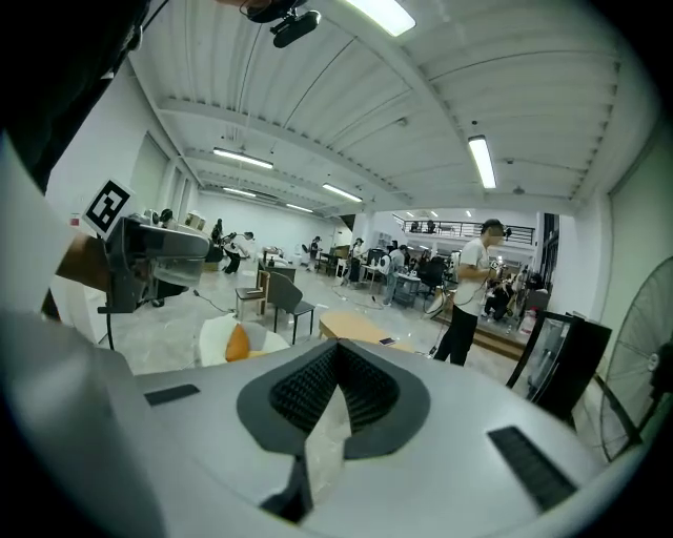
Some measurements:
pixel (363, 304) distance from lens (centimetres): 372
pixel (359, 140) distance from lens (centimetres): 226
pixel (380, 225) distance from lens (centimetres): 530
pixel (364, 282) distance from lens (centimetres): 541
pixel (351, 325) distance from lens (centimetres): 157
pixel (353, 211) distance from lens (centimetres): 546
